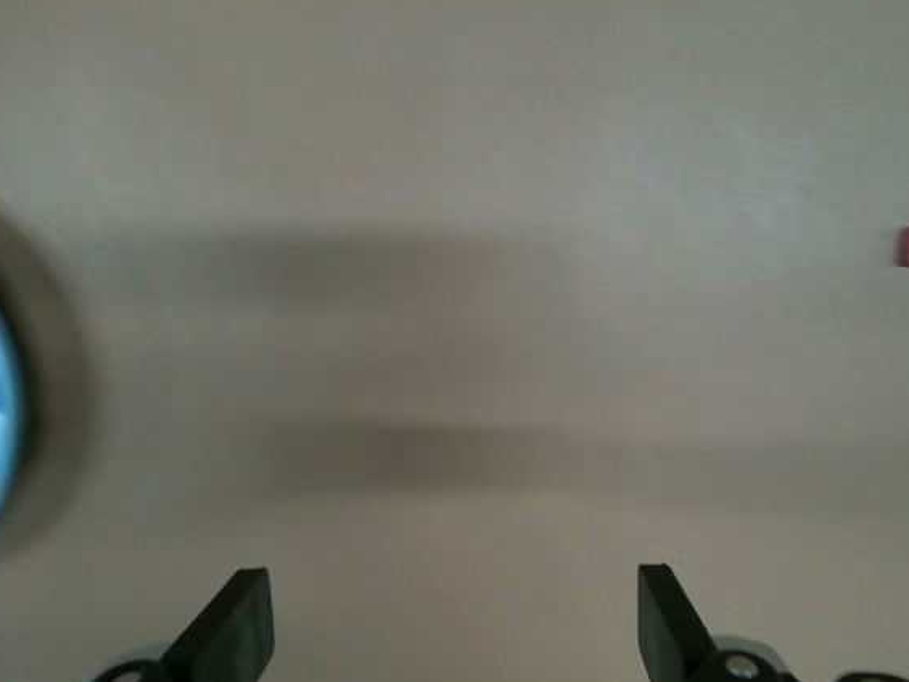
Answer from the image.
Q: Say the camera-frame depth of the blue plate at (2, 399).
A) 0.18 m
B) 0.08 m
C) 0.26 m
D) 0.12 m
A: C) 0.26 m
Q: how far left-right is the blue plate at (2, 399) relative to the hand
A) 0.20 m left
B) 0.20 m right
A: A) 0.20 m left
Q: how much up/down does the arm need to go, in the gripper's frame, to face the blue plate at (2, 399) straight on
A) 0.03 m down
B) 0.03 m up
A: B) 0.03 m up
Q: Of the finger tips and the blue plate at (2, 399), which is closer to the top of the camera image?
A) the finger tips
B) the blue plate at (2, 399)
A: B) the blue plate at (2, 399)
